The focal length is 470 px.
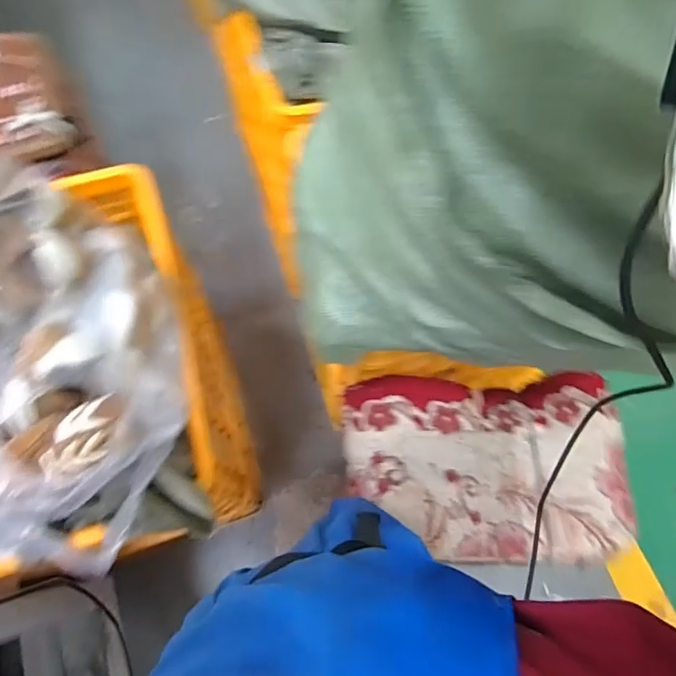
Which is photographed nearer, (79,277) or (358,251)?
(358,251)

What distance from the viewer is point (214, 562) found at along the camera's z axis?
121.7 centimetres

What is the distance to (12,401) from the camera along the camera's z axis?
1.810 ft

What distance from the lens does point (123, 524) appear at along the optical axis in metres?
0.539

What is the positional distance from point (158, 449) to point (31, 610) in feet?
2.683

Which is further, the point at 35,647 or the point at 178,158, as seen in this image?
the point at 178,158

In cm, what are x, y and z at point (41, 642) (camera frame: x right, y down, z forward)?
(-64.0, 65.7, 101.9)

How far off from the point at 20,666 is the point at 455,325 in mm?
1160

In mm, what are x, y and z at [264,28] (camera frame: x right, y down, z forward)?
(-144, -602, 920)

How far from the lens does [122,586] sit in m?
1.100

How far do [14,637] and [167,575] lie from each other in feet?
1.024

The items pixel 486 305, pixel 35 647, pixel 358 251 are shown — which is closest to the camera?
pixel 486 305

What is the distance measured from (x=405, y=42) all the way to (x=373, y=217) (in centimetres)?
19.1

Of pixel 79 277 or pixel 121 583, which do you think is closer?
pixel 79 277

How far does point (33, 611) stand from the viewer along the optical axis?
1.023 metres

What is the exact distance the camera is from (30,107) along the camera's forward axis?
0.951 m

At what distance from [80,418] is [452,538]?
0.531 m

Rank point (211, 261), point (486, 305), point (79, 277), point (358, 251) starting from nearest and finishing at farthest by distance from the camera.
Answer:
point (486, 305), point (358, 251), point (79, 277), point (211, 261)

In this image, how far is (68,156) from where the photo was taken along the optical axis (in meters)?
1.043

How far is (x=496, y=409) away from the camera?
75.7cm

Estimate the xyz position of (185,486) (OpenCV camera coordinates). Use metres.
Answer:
(-0.189, 0.184, 0.586)

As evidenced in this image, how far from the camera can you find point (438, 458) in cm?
72.8

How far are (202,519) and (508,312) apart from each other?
17.42 inches
